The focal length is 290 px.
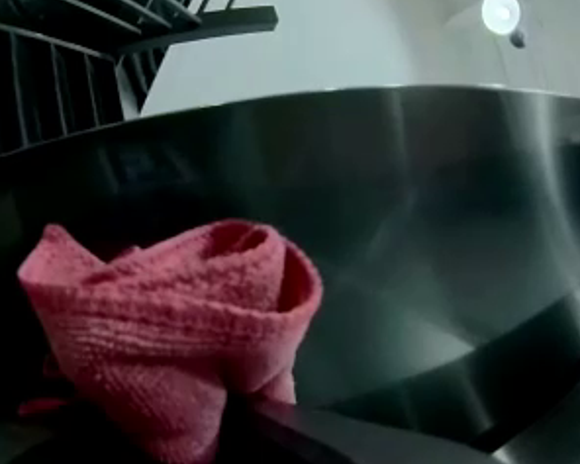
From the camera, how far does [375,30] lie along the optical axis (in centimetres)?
323.3

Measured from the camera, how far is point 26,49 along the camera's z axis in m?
1.088

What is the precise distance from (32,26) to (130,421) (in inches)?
106.49

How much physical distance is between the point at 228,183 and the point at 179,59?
323.7 centimetres

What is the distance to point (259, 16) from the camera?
1910 millimetres

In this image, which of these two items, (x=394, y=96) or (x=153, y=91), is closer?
(x=394, y=96)

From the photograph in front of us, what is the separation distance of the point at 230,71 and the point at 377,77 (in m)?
1.666

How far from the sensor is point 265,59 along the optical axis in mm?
2888

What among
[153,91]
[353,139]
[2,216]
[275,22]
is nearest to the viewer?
[2,216]

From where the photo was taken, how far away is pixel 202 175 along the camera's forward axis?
0.108 m

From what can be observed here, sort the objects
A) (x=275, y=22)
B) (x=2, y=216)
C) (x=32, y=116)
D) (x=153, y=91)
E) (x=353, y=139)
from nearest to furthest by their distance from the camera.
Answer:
1. (x=2, y=216)
2. (x=353, y=139)
3. (x=32, y=116)
4. (x=275, y=22)
5. (x=153, y=91)

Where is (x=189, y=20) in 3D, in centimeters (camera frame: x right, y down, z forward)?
(-58.8, -147.0, 171.6)

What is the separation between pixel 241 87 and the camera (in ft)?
9.351

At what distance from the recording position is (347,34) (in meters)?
3.126

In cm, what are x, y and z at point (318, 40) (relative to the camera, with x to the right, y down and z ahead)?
(41.5, -205.4, 303.1)

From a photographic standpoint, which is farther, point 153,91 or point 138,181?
point 153,91

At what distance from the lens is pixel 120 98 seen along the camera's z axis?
1770 millimetres

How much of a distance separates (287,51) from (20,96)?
2621 millimetres

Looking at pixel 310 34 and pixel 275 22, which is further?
pixel 310 34

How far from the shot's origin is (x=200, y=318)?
0.071m

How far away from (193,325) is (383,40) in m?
4.079

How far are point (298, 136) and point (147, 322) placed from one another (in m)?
0.090

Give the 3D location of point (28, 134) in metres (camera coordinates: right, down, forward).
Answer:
(-1.334, -0.557, 1.120)
